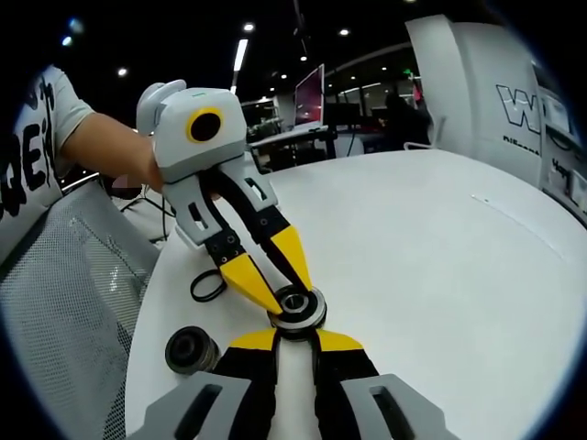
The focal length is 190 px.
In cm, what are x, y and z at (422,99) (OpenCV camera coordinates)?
(142.0, -151.3, 141.4)

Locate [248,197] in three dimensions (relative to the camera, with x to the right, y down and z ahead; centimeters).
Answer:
(-3.6, -2.8, 14.2)

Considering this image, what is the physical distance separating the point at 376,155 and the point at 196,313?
28.69 inches

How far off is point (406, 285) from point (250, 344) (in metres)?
0.133

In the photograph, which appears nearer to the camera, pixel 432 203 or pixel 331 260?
pixel 331 260

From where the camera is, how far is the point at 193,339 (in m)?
0.110

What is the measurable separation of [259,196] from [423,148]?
75.33 inches

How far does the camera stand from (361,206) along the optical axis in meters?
0.285

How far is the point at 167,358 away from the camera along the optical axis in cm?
9.4

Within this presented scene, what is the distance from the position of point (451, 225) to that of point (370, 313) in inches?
7.40

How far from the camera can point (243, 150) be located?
139 mm

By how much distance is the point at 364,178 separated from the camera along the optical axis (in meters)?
0.408

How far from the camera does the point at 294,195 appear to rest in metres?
0.369

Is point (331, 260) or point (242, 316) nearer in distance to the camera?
point (242, 316)

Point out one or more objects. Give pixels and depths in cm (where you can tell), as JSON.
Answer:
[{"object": "loose rubber ring", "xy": [208, 287]}, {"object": "wheel", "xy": [295, 311], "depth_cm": 12.2}]

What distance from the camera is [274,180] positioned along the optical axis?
0.507 metres

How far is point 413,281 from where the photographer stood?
0.145 m

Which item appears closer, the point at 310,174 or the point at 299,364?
the point at 299,364
